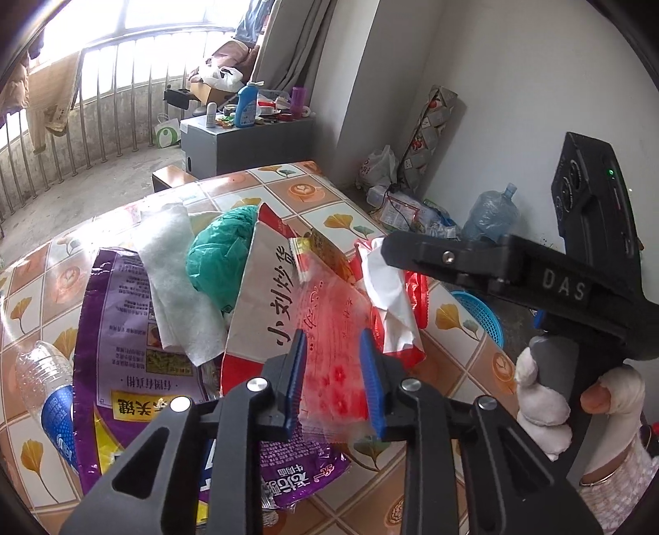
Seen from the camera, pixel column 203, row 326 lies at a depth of 15.6 centimetres.
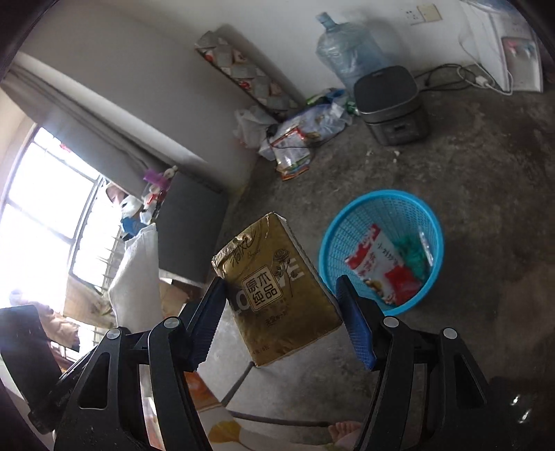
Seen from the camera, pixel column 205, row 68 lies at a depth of 102.3 centimetres.
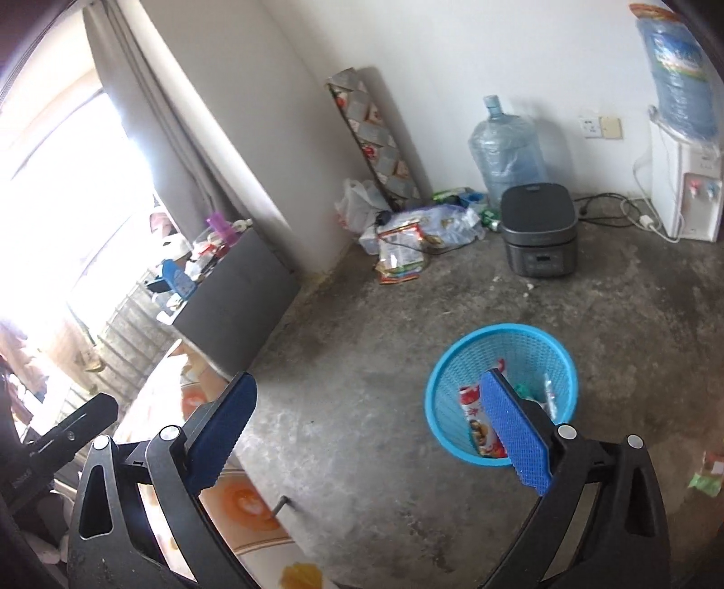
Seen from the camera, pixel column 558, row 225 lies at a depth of 58.4 centimetres.
